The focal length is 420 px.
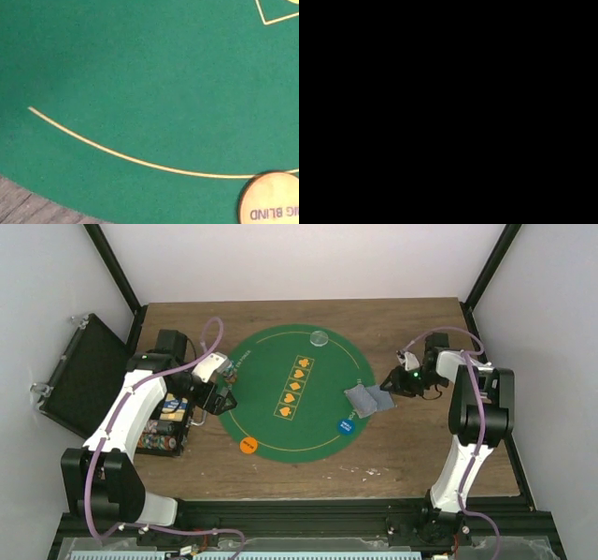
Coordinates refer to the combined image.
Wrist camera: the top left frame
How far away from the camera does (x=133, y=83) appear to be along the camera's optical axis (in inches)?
9.55

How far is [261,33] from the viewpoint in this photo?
0.252 meters

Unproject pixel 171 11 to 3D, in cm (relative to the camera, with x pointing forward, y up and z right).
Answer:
(24.7, 5.9, 1.3)

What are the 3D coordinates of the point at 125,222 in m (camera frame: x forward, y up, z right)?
(0.239, -0.062, -0.013)

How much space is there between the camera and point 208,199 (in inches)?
9.64

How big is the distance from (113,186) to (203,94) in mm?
73

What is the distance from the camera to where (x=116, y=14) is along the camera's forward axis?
0.798ft

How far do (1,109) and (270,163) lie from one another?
0.510ft

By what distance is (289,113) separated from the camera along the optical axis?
25.2 cm

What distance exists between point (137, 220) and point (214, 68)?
0.322 feet

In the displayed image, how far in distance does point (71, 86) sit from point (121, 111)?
3.0 cm

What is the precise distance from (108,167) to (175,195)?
4.1 cm

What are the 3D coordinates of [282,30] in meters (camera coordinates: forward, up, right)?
(0.254, 0.051, 0.083)

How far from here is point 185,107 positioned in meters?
0.245

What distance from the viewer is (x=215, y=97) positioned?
0.812 ft

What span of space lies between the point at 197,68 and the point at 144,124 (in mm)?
45

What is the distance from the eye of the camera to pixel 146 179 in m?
0.241

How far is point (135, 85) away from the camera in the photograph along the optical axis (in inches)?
9.55
